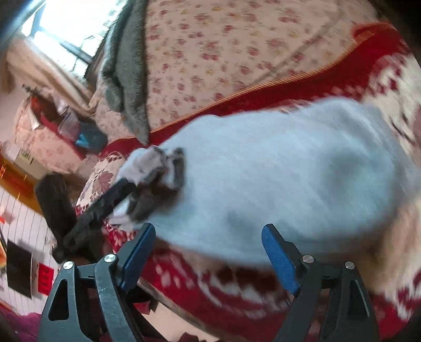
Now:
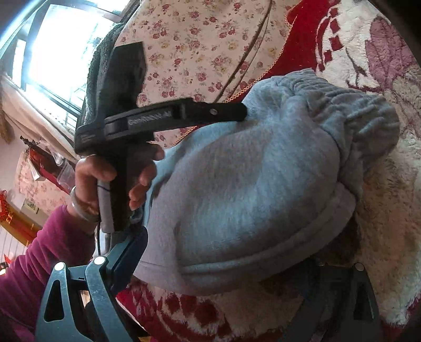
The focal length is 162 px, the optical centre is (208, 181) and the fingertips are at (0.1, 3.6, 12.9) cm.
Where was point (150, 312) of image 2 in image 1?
[186, 283]
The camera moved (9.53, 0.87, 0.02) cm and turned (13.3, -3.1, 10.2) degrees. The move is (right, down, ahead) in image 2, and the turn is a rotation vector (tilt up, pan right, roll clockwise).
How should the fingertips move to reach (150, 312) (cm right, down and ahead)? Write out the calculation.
In image 1: (186, 283)
Lens distortion: too large to triangulate
Depth by eye ≈ 16.5 cm
Right of the camera ≈ -8.3 cm
Down from the camera ≈ 19.0 cm
Offset = (right, down, depth) − fingertips = (-8.3, 19.0, 16.5) − (0.1, 3.6, 12.9) = (-8.4, 15.4, 3.6) cm
If I closed now, would that point be between the fingertips? no
